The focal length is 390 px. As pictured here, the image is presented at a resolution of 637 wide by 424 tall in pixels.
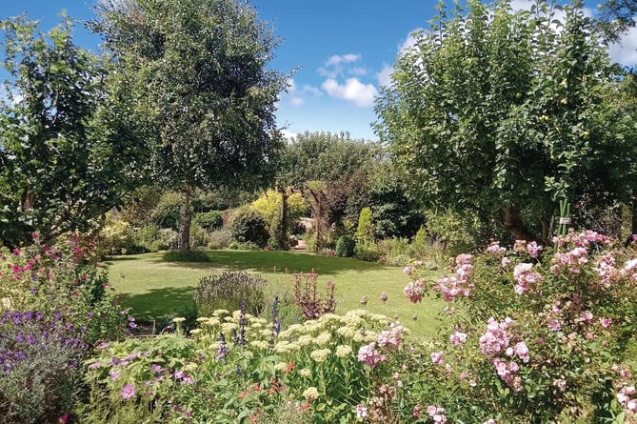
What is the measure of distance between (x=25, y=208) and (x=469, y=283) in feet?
16.8

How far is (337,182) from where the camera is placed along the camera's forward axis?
63.9 feet

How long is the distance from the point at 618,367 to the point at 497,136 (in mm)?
3207

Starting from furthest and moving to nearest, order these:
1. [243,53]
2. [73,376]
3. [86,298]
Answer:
[243,53], [86,298], [73,376]

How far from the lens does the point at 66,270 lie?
396 centimetres

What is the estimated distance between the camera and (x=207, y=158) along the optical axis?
11633 mm

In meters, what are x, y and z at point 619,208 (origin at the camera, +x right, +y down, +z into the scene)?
(5.18, -0.07, 6.64)

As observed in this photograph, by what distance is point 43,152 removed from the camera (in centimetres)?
455

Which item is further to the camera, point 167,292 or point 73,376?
point 167,292

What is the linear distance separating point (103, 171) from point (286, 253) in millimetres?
10972

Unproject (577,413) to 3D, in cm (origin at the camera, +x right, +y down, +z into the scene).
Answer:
(151, 117, 225)

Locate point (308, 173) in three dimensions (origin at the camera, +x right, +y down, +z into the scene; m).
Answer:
(-0.86, -3.13, 31.69)

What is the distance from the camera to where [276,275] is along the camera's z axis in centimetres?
1002

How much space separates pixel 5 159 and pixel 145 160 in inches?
61.7

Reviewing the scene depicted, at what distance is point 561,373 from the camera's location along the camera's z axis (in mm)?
1982

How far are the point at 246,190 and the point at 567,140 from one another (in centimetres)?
1022

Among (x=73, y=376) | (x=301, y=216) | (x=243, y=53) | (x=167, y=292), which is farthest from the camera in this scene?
(x=301, y=216)

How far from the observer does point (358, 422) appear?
2.42 m

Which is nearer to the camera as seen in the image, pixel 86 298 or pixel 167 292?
pixel 86 298

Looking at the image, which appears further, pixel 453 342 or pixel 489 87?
pixel 489 87

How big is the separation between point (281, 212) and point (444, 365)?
50.8 ft

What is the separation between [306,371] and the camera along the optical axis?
2.44 m

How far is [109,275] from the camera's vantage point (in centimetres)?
970
